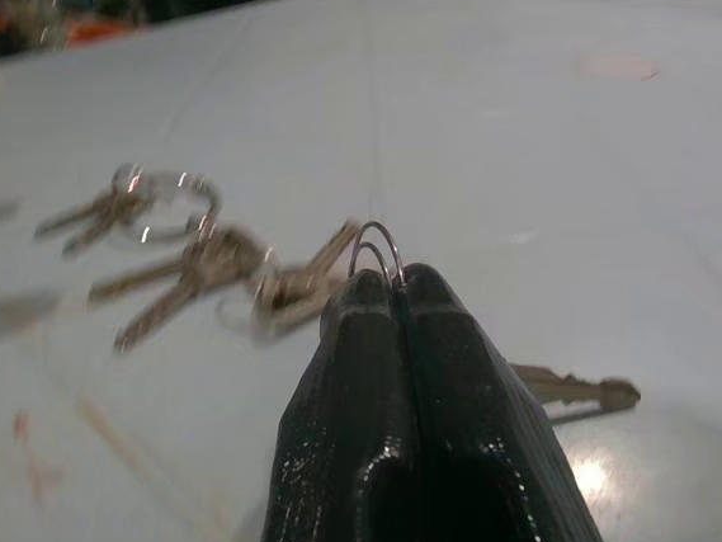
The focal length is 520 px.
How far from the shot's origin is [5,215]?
209mm

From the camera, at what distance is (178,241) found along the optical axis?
7.55 inches

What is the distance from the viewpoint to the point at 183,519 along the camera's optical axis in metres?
0.113

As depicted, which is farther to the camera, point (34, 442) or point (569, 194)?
point (569, 194)

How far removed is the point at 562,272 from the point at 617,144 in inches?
4.58

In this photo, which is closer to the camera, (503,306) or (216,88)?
(503,306)

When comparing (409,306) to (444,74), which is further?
(444,74)

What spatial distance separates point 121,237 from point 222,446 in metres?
0.105

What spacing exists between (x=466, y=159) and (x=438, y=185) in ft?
0.097

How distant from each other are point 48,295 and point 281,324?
82 millimetres

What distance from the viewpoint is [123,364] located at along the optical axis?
0.148 m

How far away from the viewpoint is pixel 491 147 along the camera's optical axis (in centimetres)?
25.1

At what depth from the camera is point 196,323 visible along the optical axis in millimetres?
159

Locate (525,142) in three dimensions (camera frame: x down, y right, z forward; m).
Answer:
(-0.064, 0.082, 0.256)

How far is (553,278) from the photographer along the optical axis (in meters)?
0.173

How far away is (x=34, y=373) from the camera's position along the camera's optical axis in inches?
5.74

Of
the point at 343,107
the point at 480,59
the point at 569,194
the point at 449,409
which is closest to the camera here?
the point at 449,409

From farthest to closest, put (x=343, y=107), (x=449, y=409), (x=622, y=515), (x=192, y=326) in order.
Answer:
(x=343, y=107)
(x=192, y=326)
(x=622, y=515)
(x=449, y=409)

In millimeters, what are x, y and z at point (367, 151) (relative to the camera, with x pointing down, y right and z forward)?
(-58, 3, 249)

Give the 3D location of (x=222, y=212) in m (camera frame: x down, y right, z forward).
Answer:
(-0.023, -0.056, 0.206)

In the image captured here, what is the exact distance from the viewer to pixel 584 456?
0.397ft

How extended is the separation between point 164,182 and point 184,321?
91mm

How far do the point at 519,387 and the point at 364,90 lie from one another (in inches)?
10.99
